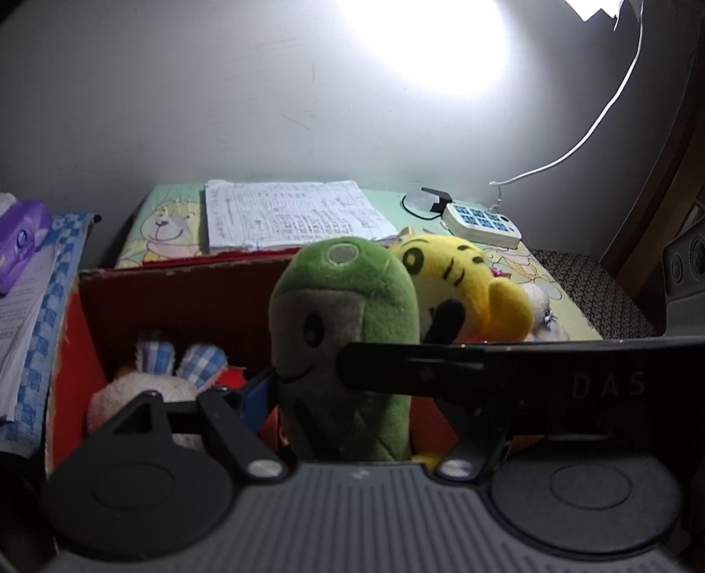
Which is nearest the camera out of point (479, 130) and point (86, 350)? Return JSON. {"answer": "point (86, 350)"}
is point (587, 257) behind point (194, 153) depth-wise
Return JSON. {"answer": true}
Next: point (235, 455) or point (571, 228), which is closer to the camera? Return JSON. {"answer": "point (235, 455)"}
What is the direct line distance between point (86, 350) and point (194, 153)? Measure in centimeters. Return JSON. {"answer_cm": 46.2}
how far is it point (571, 228) to point (587, 257)
Measure in centimeters. Return JSON. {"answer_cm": 25.3}
How far does point (375, 218) lie from the point of view of this shot? Measure in centimeters. Return JSON. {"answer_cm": 54.3}
How far is point (235, 455) away from point (375, 218)? Measure in centimeters. Return JSON. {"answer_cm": 50.9}
